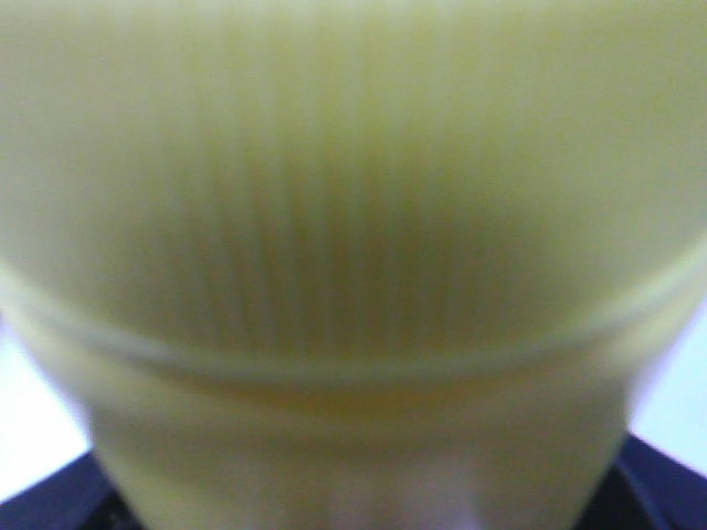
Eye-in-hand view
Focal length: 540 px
Please compute the straight-line distance between the bottle at x=354, y=221 and the spot at x=88, y=77. Use centimetres. Roughly is fine.
~5 centimetres

Can you tell how far the bottle at x=354, y=221 is from the camera? Use centimetres. Roughly is fine.
10 centimetres.

Is the spot at x=215, y=438 at less than 4.3 centimetres from the camera? (yes/no)
No.

How far from the camera would you say the spot at x=179, y=205 is? Use centimetres. Roughly is fine.
About 10 centimetres from the camera.

